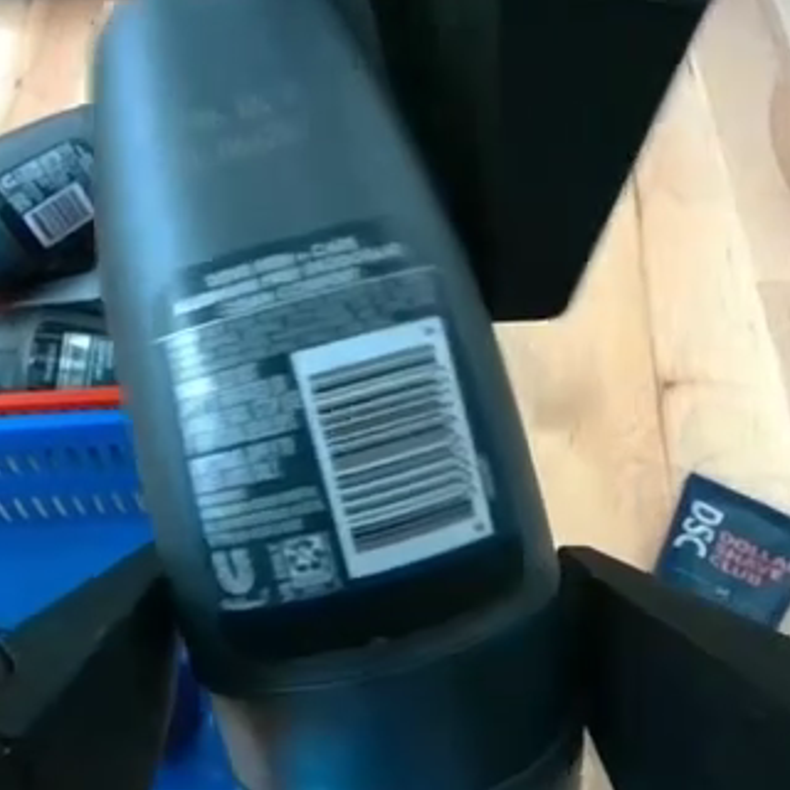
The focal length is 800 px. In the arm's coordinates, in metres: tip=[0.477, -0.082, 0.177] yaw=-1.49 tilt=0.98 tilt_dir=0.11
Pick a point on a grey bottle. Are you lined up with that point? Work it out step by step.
Grey bottle: pixel (304, 455)
Where the gripper would land, going straight down: (372, 576)
Gap right in the image ≈ -0.007 m
Gap up in the image ≈ -0.004 m
Image right, in the arm's axes = (cos(yaw), sin(yaw)) = (cos(-1.49), sin(-1.49)) = (0.081, -0.997)
Image up, in the arm's axes = (-sin(yaw), cos(yaw)) = (0.997, 0.081)
Move = gap right * image right + gap up * image up = -0.007 * (0.081, -0.997) + (-0.004) * (0.997, 0.081) = (-0.005, 0.007) m
Target = tip + move = (0.477, -0.082) + (-0.005, 0.007) = (0.472, -0.075) m
Distance to move = sqrt((-0.005)^2 + 0.007^2) = 0.009 m
Lined up (within 0.02 m)? 0.009 < 0.02, so yes
